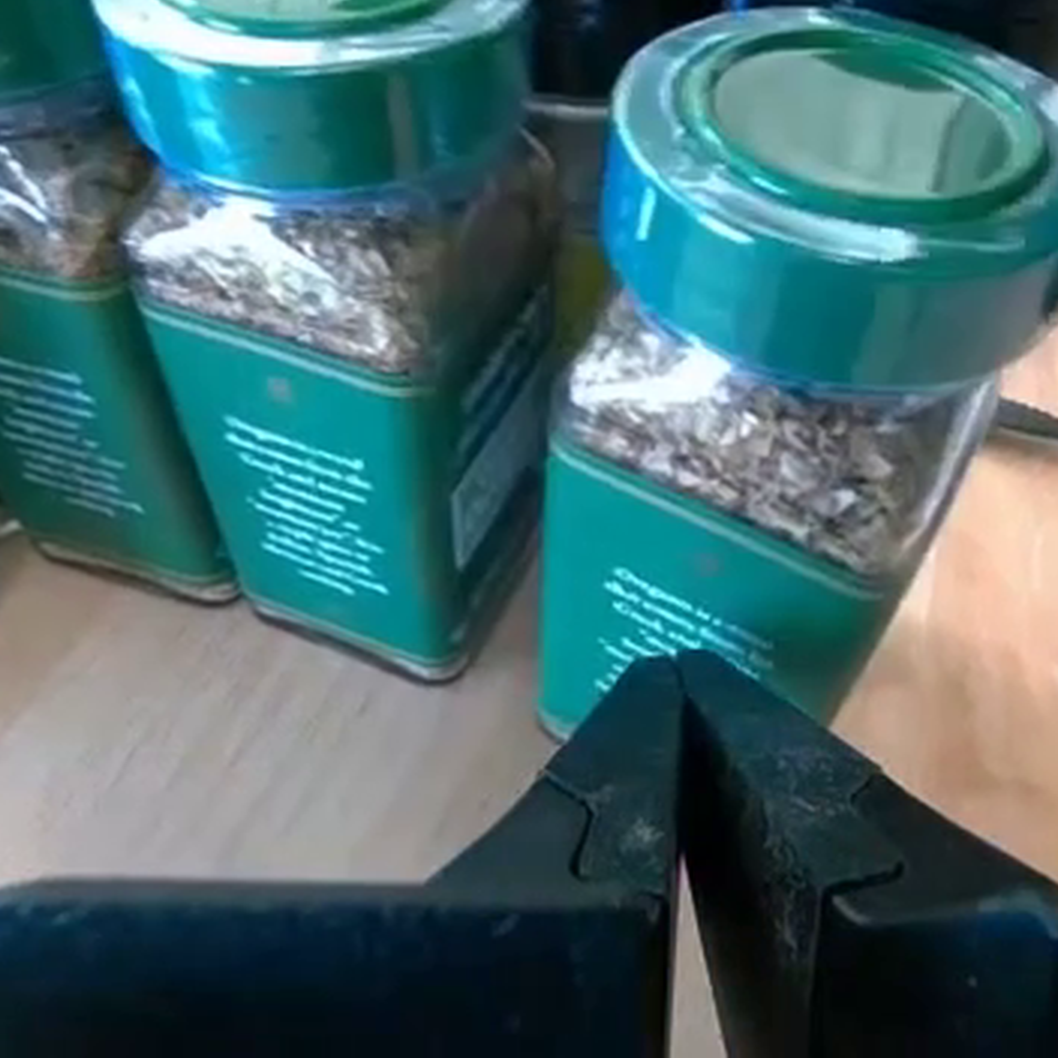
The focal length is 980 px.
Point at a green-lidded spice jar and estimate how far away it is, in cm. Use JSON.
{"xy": [858, 202], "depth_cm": 7.6}
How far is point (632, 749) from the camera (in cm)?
7.8
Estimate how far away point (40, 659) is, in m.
0.166
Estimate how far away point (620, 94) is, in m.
0.086
